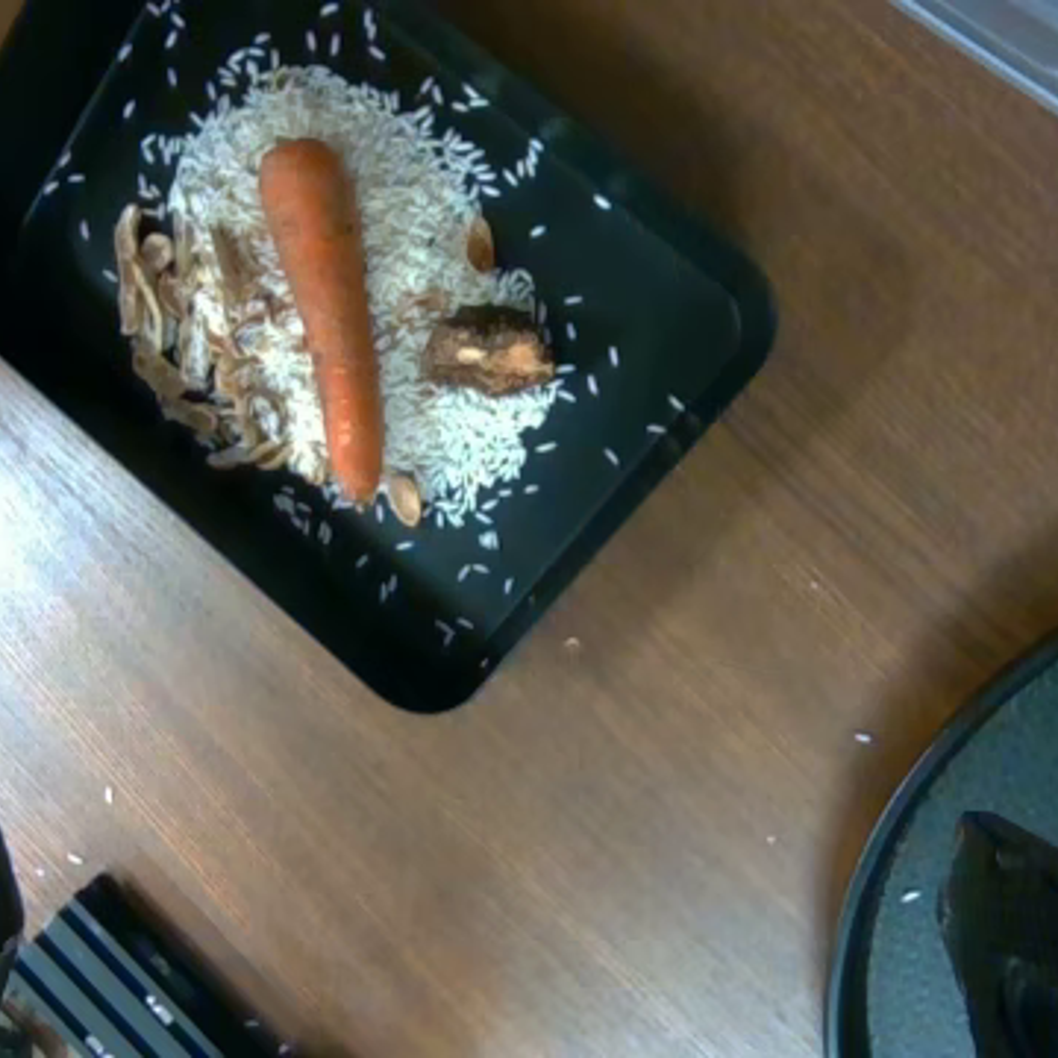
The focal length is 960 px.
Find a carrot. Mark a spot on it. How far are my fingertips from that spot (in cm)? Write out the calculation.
Where the fingertips would meet: pixel (479, 870), depth ≈ 9.5 cm
Carrot: pixel (304, 186), depth ≈ 31.9 cm
Ahead = object depth − fingertip depth = 31.9 − 9.5 = 22.4 cm
Right of the fingertips ≈ -6.1 cm
Down from the fingertips ≈ -14.9 cm
Straight-line distance = √(ahead² + right² + down²) = √(22.4² + (-6.1)² + (-14.9)²) = 27.6 cm
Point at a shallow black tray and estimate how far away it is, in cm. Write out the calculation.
Position in the image: (36, 177)
Edges: (138, 475), (499, 69)
Size in pixels = √((499 − 138)² + (475 − 69)²) = 543 px
Physical size ≈ 19.4 cm
Distance from the camera = focal length × physical size ÷ size in pixels = 960 × 19.4 ÷ 543 = 34.3 cm
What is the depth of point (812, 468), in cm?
32.4
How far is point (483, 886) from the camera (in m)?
0.381
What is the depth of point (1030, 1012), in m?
0.083
